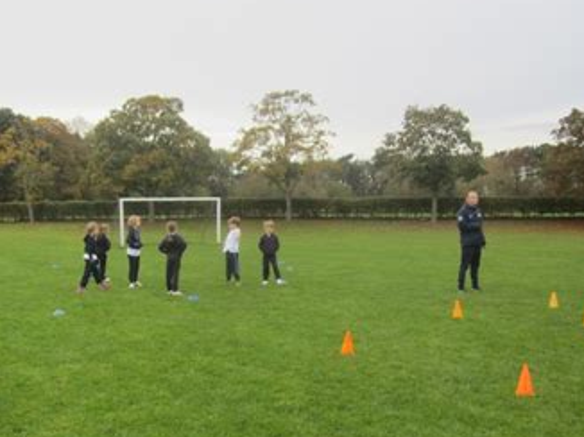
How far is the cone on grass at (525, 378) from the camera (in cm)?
624.2
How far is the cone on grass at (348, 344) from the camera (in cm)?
791.0
